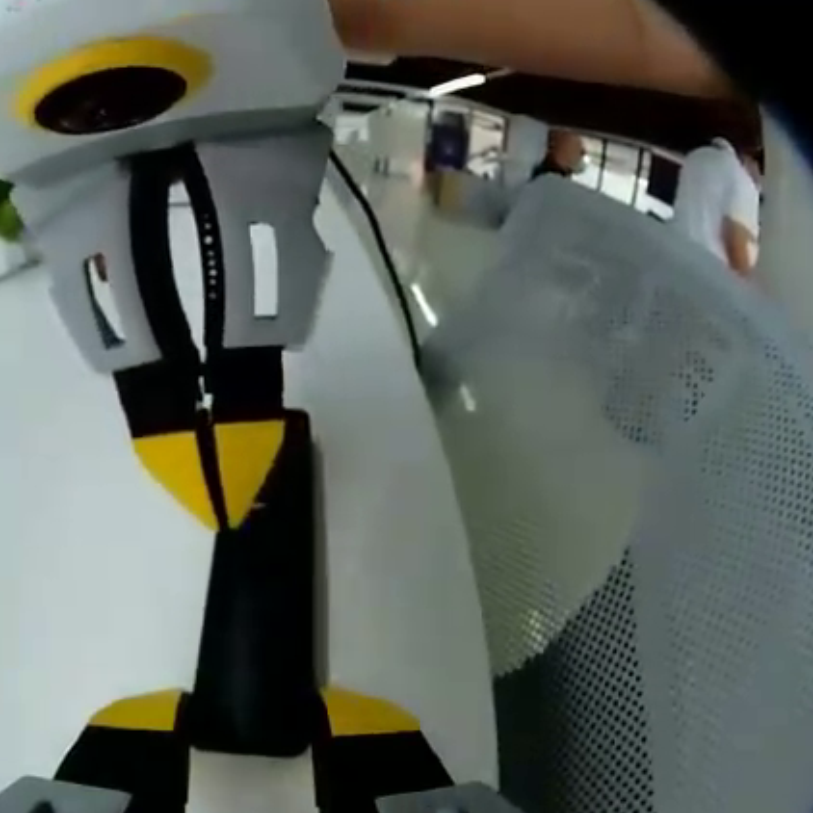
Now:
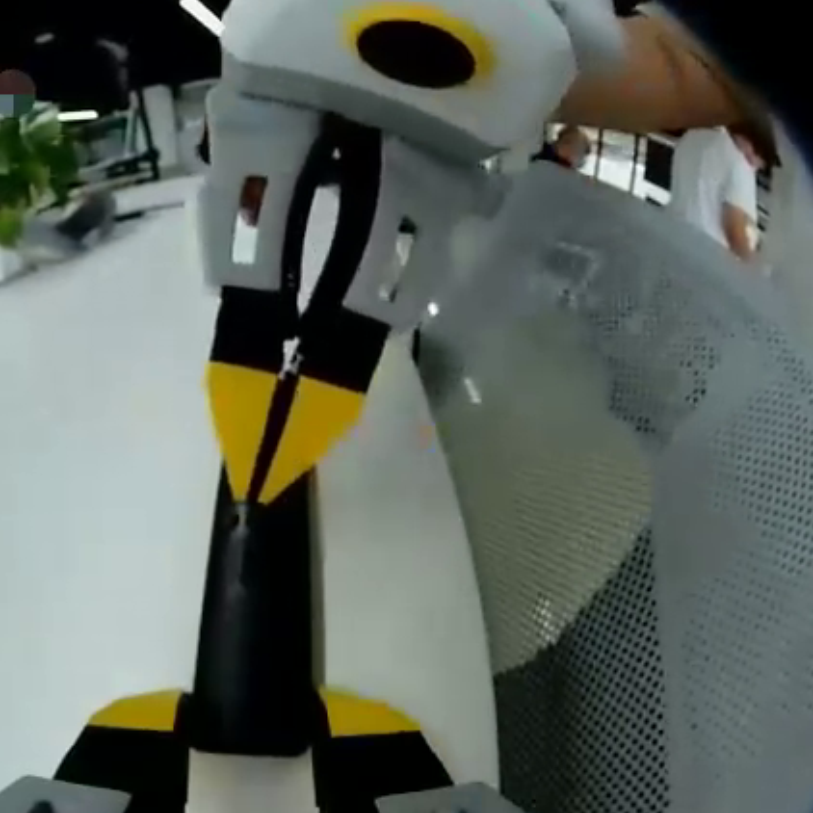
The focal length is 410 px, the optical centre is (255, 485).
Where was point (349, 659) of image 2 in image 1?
[353, 659]
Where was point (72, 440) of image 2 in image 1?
[74, 435]
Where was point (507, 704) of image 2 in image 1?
[505, 705]
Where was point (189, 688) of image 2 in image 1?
[190, 688]
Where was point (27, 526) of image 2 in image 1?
[28, 521]
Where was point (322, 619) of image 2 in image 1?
[325, 619]
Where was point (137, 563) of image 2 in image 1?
[140, 560]
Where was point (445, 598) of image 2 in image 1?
[447, 600]
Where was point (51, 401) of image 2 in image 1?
[52, 396]
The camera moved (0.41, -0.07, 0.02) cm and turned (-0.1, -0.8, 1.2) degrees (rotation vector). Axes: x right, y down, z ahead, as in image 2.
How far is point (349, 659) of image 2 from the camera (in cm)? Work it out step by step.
Match in image 1: (353, 659)
Lens distortion: too large to triangulate
Estimated depth: about 13.1 cm
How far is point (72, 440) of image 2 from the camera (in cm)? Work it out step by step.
Match in image 1: (74, 435)
Lens distortion: too large to triangulate
Estimated depth: about 22.0 cm
